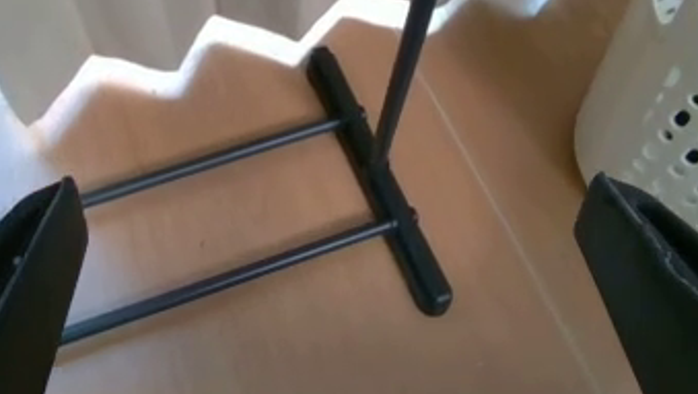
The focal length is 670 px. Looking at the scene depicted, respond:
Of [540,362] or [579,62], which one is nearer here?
[540,362]

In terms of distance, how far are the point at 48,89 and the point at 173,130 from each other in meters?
0.172

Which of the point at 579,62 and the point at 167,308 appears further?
the point at 579,62

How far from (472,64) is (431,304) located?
0.403 meters

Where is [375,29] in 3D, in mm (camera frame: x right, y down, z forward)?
(39, -256, 1058)

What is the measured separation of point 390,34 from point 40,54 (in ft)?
1.676

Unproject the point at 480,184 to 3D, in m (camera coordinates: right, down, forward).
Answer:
(0.176, -0.016, 0.937)

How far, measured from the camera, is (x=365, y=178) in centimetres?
91.0

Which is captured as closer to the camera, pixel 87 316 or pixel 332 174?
pixel 87 316

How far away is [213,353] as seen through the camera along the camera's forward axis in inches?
30.75

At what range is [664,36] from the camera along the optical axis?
27.50 inches

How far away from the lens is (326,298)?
2.729ft

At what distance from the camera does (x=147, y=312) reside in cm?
78.3

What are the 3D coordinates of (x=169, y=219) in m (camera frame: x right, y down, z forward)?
(-0.233, 0.029, 0.860)

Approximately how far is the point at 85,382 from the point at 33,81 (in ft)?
1.250

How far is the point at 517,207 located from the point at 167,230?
0.464 metres

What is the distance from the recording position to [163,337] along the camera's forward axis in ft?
2.571

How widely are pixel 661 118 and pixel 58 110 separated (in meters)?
0.756

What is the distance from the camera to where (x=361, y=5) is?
1053mm

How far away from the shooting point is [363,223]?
88.6 cm

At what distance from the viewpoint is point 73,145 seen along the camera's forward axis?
89.5 centimetres
